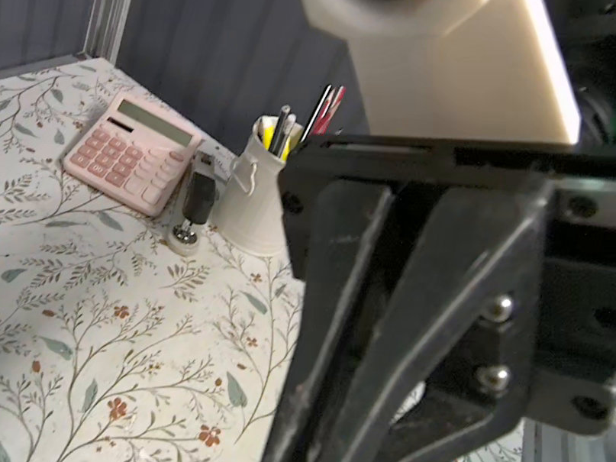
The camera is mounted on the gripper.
Is the spot at pixel (16, 62) or is the spot at pixel (73, 291) the farther one from the camera? -> The spot at pixel (16, 62).
I want to know how far the spot at pixel (327, 184) is from the camera. -> 0.163 meters.
From where this photo was taken, how far away is the spot at pixel (459, 350)? -> 0.147 meters.
distance from camera to the spot at pixel (214, 261)? -> 0.542 meters.
What depth does the camera see the spot at pixel (88, 163) at? -> 0.531 meters.
distance from camera to the spot at pixel (21, 311)? -> 0.376 meters.
